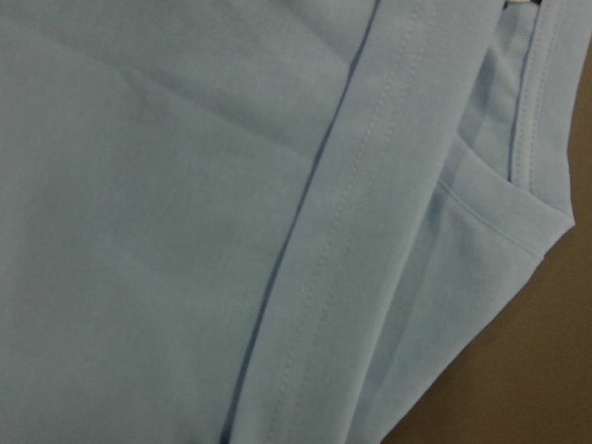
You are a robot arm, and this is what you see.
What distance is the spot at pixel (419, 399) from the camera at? ~15.7 centimeters.
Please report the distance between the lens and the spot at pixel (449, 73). ~15.7 centimeters.
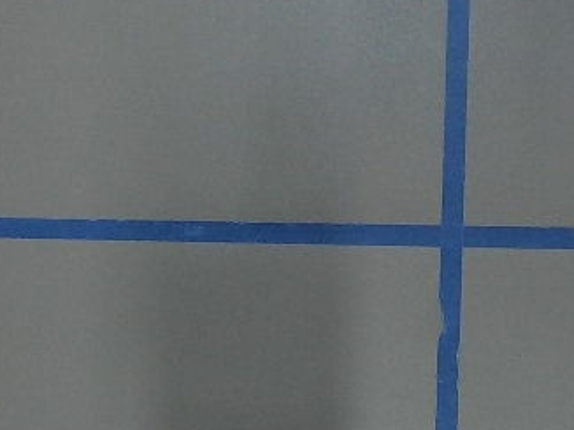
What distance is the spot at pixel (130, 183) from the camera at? ~39.7 centimeters.
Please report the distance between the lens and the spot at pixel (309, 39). ~39.2 centimeters.
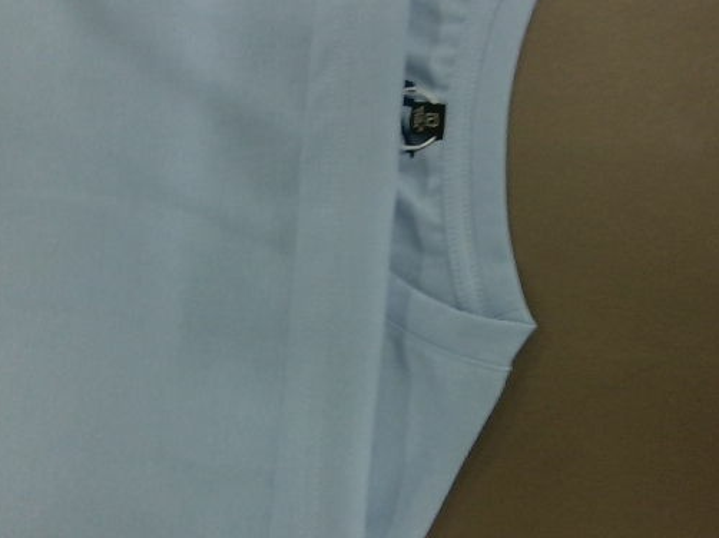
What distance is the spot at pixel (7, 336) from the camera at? ~31.0 centimeters.
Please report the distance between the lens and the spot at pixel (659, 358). ~24.6 centimeters.
